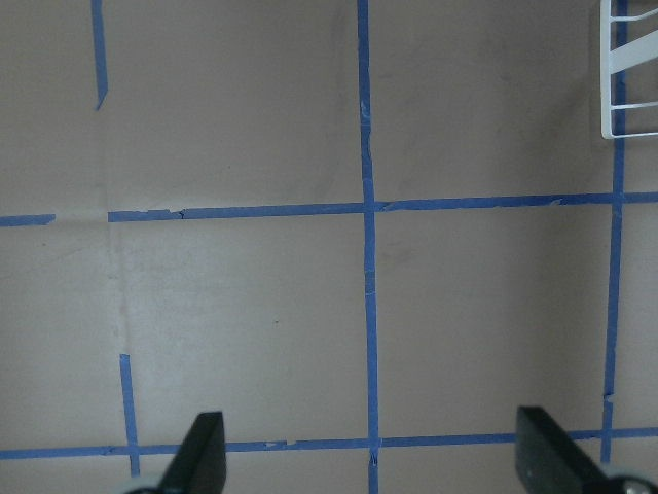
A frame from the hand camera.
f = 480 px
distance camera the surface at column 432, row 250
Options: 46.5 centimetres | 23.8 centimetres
46.5 centimetres
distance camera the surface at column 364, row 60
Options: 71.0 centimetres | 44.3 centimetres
44.3 centimetres
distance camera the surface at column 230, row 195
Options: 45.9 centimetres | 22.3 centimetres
45.9 centimetres
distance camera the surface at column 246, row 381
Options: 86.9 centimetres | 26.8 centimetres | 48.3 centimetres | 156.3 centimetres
48.3 centimetres
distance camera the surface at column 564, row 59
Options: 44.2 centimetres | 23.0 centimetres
44.2 centimetres
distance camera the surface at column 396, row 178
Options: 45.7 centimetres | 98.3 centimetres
45.7 centimetres
